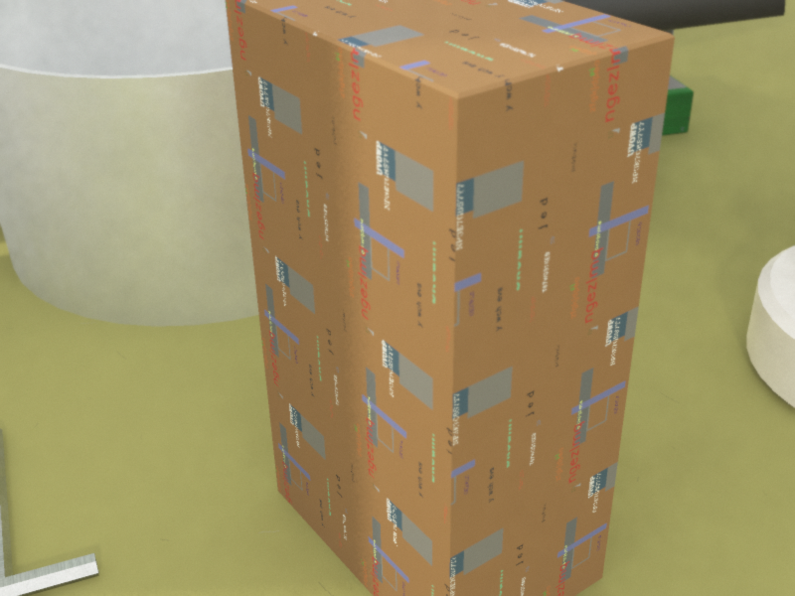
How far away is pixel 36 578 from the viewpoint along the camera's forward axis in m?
0.307

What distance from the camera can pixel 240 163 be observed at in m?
0.404

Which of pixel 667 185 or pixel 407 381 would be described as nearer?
pixel 407 381

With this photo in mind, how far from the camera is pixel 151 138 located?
389mm

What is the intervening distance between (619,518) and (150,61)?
0.378 meters

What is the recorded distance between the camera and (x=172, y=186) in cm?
40.1

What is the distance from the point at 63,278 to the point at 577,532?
263 mm

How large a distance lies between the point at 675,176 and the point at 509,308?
0.368m

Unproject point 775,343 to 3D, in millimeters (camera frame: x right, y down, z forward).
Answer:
(145, 17, 380)

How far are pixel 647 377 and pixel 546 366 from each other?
0.170m

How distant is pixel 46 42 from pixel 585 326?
38.5cm

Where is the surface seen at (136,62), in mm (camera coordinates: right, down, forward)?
(-148, -134, 560)

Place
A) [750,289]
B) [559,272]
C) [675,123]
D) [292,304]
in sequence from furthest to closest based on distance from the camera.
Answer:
[675,123]
[750,289]
[292,304]
[559,272]

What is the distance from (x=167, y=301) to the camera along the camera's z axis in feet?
1.416

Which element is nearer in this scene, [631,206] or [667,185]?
[631,206]

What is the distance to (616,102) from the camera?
217 millimetres

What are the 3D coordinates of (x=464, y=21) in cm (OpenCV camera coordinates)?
(1.6, -6.4, 23.0)

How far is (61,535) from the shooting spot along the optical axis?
33.1 centimetres

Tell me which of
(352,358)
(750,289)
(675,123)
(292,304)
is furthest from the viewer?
(675,123)

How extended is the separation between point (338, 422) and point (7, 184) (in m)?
0.226

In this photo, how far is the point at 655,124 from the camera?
22.9cm

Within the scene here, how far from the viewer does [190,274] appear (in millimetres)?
425

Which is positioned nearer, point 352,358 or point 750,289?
point 352,358
